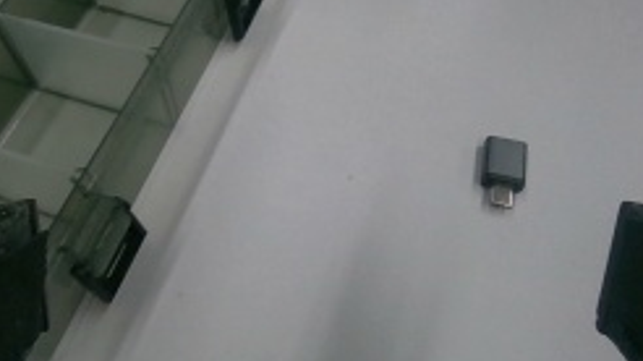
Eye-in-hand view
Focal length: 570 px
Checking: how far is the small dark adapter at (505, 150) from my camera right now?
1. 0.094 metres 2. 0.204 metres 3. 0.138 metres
2
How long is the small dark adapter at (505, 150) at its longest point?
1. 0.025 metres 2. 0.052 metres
1
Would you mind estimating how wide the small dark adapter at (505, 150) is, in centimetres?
1.4 centimetres
